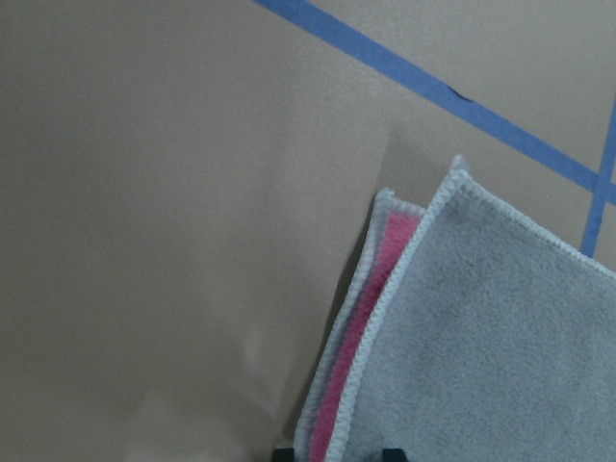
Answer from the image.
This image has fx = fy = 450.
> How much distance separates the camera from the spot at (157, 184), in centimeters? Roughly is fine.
15 cm
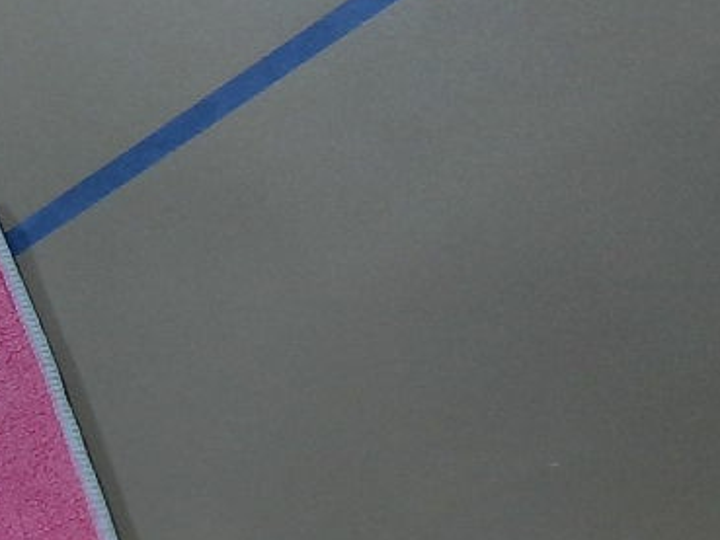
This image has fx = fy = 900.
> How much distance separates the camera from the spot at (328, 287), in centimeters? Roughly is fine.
31 cm
